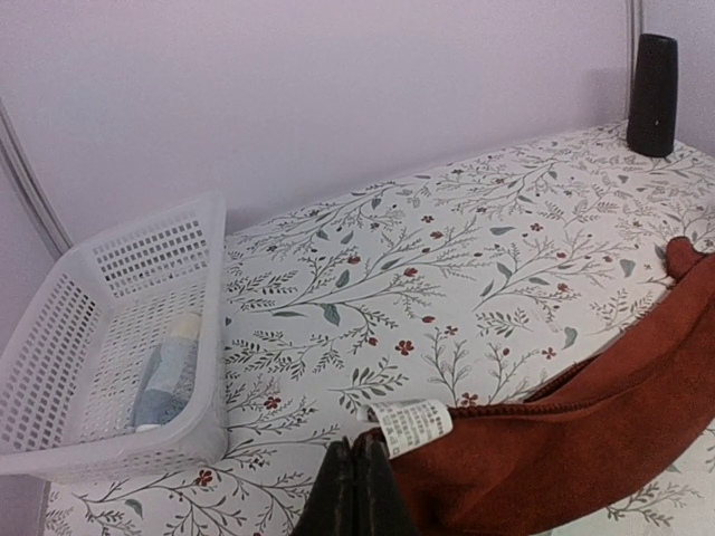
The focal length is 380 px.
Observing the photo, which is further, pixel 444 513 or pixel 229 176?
pixel 229 176

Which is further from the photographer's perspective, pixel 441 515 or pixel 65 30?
pixel 65 30

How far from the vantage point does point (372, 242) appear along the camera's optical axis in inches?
18.64

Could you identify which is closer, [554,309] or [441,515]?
[441,515]

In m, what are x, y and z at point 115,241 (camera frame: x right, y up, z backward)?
(-0.319, 0.028, -0.442)

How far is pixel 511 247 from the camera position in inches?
16.22

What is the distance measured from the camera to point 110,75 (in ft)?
1.352

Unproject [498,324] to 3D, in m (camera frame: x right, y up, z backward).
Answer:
(0.132, -0.056, -0.329)

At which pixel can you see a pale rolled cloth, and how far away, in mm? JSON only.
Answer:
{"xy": [167, 374], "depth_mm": 278}

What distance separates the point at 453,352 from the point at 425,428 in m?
0.229

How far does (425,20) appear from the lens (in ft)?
1.631

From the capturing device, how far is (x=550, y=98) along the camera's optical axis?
2.053 ft

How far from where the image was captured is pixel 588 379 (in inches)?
9.59

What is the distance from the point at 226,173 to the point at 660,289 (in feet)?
1.933

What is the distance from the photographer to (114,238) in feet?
1.443

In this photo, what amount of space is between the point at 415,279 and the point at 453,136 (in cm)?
33.7

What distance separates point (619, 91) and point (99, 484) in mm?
1099

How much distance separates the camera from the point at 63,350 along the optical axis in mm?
355
